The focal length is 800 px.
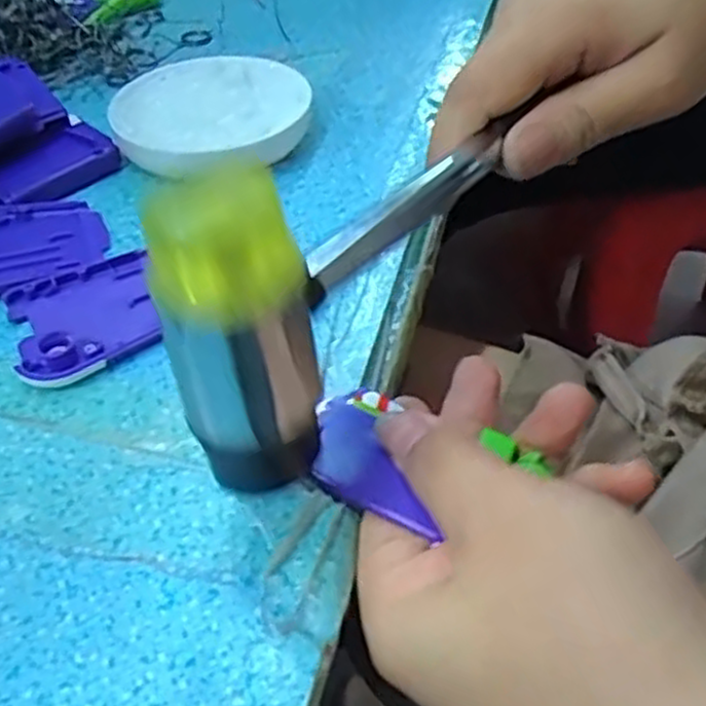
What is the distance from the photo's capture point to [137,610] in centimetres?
20.4

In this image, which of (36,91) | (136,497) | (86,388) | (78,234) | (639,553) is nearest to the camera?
(639,553)

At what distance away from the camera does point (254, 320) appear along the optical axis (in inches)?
6.49

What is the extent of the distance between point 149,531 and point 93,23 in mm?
334

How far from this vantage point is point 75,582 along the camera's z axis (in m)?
0.209

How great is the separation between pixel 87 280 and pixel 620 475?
0.194m

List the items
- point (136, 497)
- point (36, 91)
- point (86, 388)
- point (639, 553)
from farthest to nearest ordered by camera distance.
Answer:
1. point (36, 91)
2. point (86, 388)
3. point (136, 497)
4. point (639, 553)

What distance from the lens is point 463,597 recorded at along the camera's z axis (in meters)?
0.179

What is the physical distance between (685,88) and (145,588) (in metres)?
0.223

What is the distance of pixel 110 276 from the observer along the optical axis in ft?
0.963

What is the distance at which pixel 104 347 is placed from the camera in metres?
0.262

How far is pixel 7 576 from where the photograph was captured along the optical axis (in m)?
0.211

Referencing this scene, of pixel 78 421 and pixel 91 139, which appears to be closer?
pixel 78 421

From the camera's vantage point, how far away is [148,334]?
26.8 cm

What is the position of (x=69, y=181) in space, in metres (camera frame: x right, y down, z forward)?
(-0.124, -0.075, 0.335)

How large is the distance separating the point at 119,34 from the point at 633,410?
33.6 cm

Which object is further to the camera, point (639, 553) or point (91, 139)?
point (91, 139)

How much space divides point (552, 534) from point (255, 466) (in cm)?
6.8

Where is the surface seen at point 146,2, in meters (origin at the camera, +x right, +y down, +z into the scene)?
(-0.132, -0.223, 0.485)

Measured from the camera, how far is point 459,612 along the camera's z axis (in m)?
0.178

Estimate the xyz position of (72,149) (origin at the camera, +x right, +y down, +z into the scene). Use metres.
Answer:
(-0.125, -0.091, 0.341)

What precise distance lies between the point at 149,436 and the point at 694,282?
126.3cm

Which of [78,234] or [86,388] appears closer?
[86,388]
